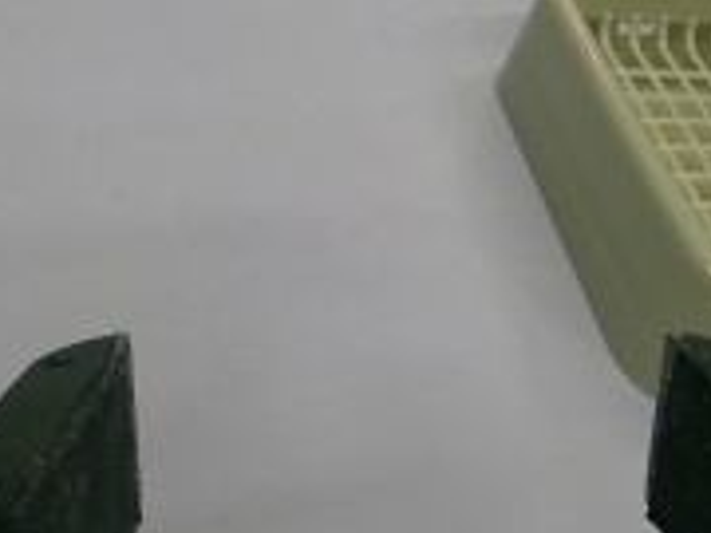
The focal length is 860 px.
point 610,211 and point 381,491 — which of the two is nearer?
point 381,491

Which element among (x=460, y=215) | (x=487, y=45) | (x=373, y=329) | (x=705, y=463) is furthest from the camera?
(x=487, y=45)

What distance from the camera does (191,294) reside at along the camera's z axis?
171 mm

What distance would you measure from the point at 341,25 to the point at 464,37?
3.5cm

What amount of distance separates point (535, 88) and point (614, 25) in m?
0.042

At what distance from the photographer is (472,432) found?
16.2 cm

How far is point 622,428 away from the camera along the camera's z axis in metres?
0.170

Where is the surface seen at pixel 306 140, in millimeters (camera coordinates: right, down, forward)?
(-12, -30, 208)

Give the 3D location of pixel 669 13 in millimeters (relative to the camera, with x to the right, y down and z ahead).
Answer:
(84, -67, 242)

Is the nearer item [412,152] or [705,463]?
[705,463]

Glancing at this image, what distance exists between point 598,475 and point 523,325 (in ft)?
0.117

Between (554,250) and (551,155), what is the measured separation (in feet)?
0.075

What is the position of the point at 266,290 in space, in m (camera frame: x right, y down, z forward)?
(-0.018, 0.005, 0.175)

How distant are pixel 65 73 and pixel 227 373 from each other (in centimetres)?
9.4

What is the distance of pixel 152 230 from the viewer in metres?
0.180

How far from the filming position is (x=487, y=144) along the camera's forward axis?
220 mm

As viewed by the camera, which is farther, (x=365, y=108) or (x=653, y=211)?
(x=365, y=108)

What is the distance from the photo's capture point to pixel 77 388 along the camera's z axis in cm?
8.3

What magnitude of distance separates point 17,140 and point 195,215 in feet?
0.146

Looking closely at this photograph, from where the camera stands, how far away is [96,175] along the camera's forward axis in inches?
7.37

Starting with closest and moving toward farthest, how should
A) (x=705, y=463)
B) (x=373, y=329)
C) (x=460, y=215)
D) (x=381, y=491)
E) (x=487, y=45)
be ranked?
(x=705, y=463), (x=381, y=491), (x=373, y=329), (x=460, y=215), (x=487, y=45)

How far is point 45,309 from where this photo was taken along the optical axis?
16.1 cm

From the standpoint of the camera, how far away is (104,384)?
86 millimetres
